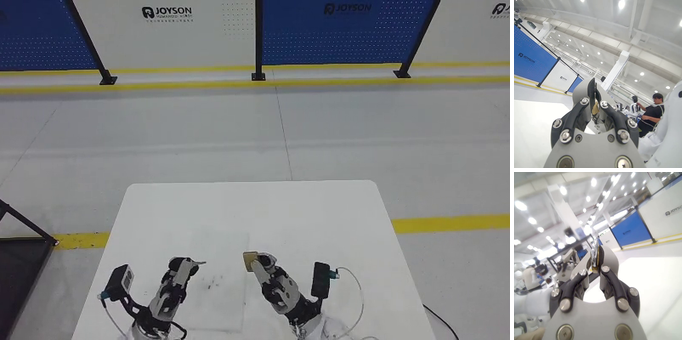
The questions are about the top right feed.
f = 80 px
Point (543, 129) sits 0.37m from the camera.
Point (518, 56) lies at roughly 1.58m from the camera.
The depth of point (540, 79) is 2.31m.
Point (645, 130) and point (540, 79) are 3.04m apart.
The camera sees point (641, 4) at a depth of 2.85m.
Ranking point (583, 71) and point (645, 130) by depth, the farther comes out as point (583, 71).
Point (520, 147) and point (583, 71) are 7.25m apart.
